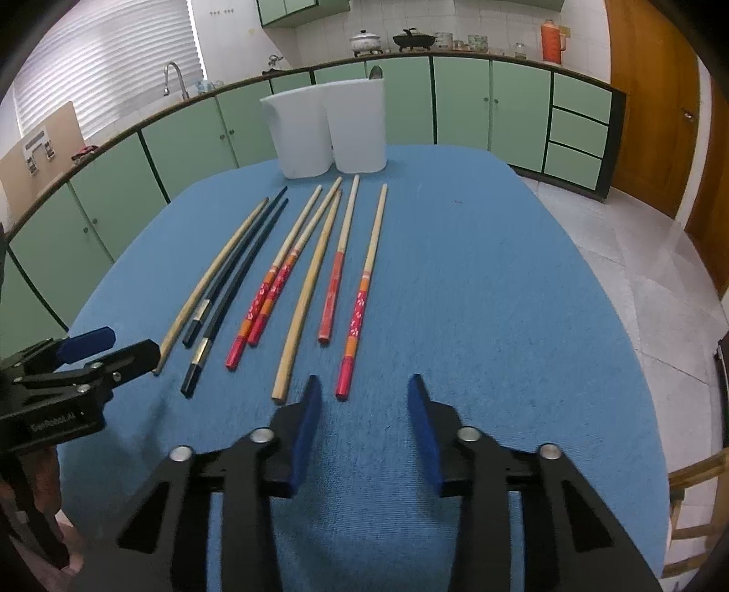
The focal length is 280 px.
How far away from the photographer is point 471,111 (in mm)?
1294

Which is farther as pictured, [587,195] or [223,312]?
[587,195]

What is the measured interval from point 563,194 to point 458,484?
5.978 ft

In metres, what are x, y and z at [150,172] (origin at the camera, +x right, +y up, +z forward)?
(-1.071, 0.691, 0.965)

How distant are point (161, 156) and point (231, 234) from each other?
1342mm

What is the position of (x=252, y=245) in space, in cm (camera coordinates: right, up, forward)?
(-10.2, 5.9, 23.8)

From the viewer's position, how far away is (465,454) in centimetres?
7.0

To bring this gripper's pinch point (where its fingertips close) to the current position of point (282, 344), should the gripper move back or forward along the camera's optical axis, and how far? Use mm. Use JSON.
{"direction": "forward", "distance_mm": 28}

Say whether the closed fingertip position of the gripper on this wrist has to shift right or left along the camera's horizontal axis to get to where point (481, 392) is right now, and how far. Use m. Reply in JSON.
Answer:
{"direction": "right", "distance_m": 0.056}

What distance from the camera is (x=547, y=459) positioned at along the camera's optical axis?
2.28 inches

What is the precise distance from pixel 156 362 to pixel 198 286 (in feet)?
0.294

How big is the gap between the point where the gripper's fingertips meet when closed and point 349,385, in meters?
0.011

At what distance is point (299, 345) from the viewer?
0.156m

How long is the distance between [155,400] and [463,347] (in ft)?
0.633

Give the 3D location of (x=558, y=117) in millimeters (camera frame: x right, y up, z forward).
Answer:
(1100, 1092, 1002)

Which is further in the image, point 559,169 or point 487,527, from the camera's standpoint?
point 559,169

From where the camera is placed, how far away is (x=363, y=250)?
0.208 m

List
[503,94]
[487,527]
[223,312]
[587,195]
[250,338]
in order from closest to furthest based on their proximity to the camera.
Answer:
1. [487,527]
2. [250,338]
3. [223,312]
4. [503,94]
5. [587,195]

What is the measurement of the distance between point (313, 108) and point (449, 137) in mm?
1647

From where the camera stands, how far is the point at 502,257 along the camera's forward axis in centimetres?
18.6

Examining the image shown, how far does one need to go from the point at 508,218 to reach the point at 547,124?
62.84 inches

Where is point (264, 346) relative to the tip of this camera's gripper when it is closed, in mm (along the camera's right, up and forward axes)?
(-60, 15, 30)

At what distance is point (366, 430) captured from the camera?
0.119 meters

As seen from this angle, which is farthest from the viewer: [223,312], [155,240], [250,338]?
[155,240]

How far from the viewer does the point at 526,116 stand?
1125mm

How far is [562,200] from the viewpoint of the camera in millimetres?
1207

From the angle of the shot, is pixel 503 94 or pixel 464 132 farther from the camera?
pixel 464 132
